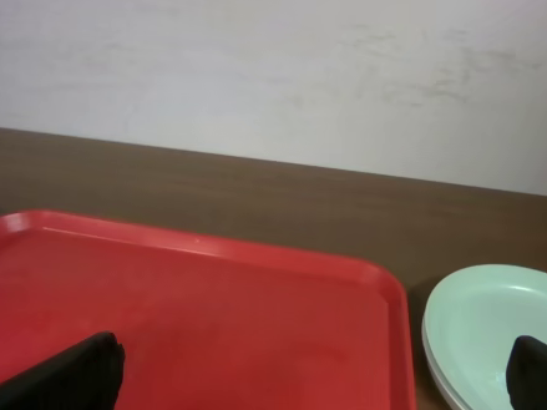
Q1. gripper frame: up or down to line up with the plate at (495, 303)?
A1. down

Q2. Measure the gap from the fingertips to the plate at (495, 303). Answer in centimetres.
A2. 31.4

